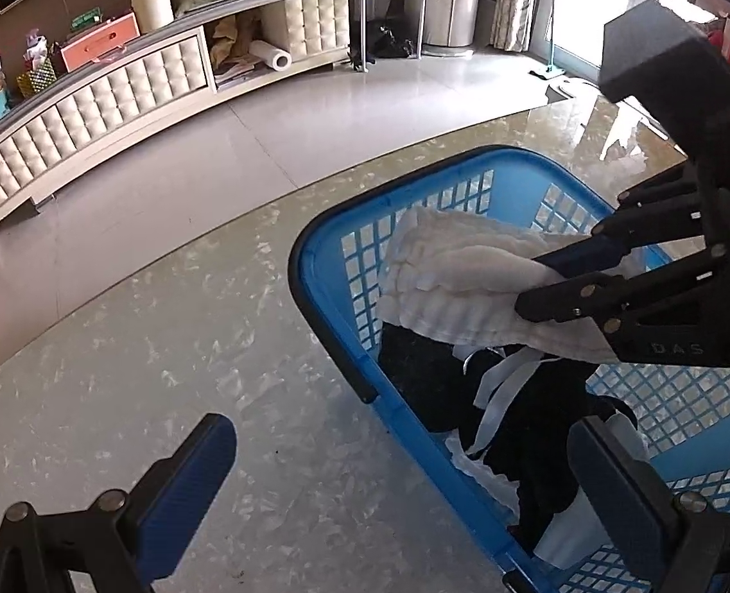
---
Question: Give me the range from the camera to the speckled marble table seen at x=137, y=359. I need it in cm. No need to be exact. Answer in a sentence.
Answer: It's 30 cm away.

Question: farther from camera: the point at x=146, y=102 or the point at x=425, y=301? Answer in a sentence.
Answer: The point at x=146, y=102 is deeper.

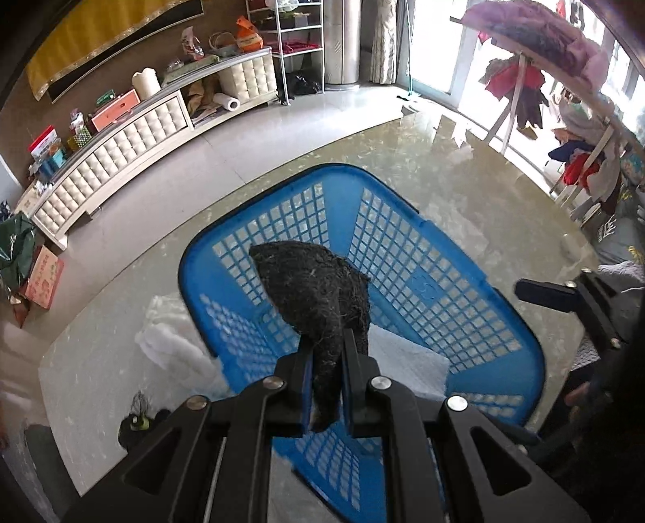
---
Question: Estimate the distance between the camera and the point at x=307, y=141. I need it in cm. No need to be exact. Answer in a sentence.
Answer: The point at x=307, y=141 sits about 115 cm away.

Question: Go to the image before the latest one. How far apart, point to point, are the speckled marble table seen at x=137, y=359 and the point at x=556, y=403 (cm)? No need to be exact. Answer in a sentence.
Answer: My estimate is 32 cm.

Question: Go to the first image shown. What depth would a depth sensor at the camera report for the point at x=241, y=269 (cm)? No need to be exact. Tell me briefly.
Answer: 35 cm, roughly.

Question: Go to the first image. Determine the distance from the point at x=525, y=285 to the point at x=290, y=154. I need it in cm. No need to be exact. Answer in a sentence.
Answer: I get 110 cm.

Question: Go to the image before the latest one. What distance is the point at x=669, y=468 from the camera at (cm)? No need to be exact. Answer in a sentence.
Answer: I'd estimate 20 cm.

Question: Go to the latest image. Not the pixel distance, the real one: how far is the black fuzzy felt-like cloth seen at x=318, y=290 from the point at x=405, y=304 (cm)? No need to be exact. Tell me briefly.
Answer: About 17 cm apart.

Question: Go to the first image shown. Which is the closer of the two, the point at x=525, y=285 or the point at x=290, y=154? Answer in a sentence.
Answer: The point at x=525, y=285 is the nearer one.

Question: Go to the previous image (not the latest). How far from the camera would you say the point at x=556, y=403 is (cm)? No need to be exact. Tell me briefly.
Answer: Close to 18 cm.

